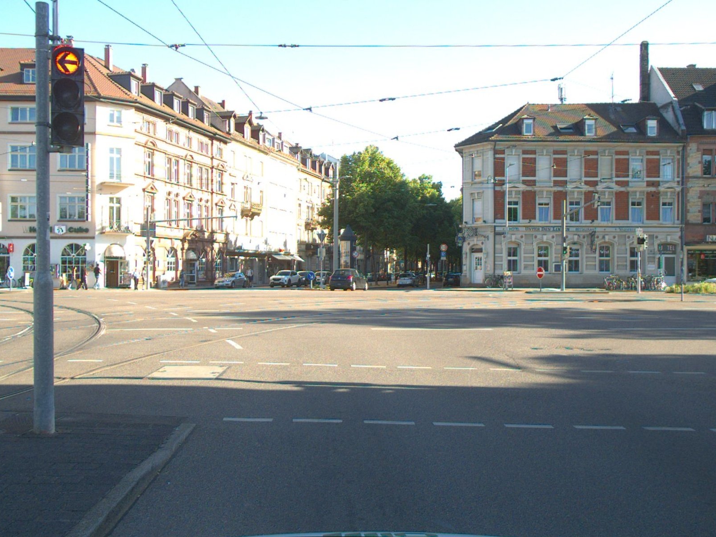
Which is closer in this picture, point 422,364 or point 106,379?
point 106,379

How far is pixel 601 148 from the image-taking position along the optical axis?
58532mm

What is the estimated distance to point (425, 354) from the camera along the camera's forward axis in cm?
1226

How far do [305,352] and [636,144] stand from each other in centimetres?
5314

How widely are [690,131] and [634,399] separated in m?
56.8

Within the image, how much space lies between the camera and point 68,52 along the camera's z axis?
19.8 feet

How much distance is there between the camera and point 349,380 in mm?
9352

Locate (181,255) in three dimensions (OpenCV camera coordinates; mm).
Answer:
(-16369, -1160, 66795)

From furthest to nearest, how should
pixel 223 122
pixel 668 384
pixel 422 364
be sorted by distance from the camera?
1. pixel 223 122
2. pixel 422 364
3. pixel 668 384

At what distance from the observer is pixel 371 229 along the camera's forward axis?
71446 millimetres

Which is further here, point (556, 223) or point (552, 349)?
point (556, 223)

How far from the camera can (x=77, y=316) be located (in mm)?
20108

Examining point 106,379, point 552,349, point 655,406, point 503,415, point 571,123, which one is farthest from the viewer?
point 571,123

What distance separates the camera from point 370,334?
1532cm

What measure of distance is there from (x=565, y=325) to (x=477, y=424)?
38.9 feet

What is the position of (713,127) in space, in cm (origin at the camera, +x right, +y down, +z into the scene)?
(2867, -1085, 5896)

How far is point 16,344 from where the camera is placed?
12.8m

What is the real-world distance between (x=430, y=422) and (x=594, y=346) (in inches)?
305

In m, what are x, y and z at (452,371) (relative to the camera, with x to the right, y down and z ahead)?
(1.36, 1.41, 10.45)

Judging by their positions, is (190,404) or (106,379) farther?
(106,379)

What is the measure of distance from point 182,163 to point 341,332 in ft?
179

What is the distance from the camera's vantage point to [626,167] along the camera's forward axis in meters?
58.6

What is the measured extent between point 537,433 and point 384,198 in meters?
61.9
